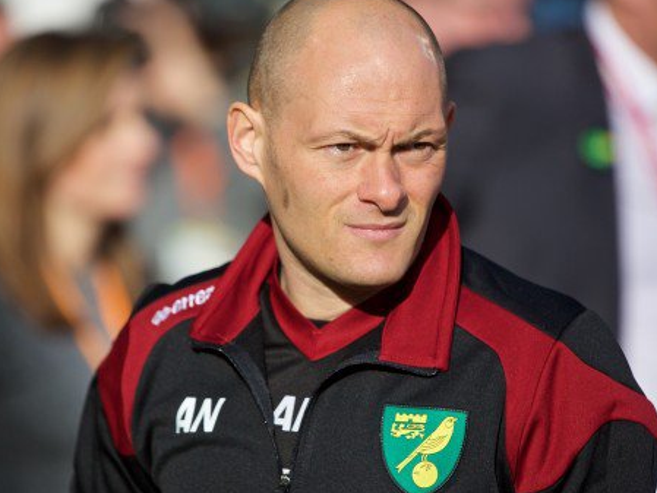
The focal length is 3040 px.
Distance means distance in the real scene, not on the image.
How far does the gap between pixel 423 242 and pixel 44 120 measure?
11.9 feet

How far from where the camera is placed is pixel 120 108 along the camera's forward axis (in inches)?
359

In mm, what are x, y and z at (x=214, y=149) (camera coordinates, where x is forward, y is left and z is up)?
(13029, 488, 413)

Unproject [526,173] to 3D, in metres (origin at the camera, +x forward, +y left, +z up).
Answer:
(9.39, -0.61, 0.23)

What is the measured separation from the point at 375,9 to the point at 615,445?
2.82 feet

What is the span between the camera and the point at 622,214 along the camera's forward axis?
9309 millimetres

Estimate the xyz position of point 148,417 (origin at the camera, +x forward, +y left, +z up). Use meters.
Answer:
(5.56, 0.33, -0.31)

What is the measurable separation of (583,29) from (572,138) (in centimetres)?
76

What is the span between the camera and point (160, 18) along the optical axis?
1383cm

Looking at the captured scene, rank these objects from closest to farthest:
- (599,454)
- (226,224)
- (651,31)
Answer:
1. (599,454)
2. (651,31)
3. (226,224)

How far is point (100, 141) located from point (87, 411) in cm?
307

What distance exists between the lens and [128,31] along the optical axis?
9.45m

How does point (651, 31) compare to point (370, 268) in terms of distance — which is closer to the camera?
point (370, 268)

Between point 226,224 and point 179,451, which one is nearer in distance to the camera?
point 179,451

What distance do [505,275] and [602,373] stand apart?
20.3 inches

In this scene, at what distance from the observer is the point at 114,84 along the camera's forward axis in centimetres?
903

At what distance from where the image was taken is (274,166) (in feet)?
17.4

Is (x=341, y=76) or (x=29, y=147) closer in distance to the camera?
(x=341, y=76)

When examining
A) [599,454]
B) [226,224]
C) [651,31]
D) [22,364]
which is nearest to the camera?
[599,454]

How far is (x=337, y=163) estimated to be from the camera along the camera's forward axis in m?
5.05

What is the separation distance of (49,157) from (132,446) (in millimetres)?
3286

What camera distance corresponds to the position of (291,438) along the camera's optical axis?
5.24 meters

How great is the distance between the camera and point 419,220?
505cm
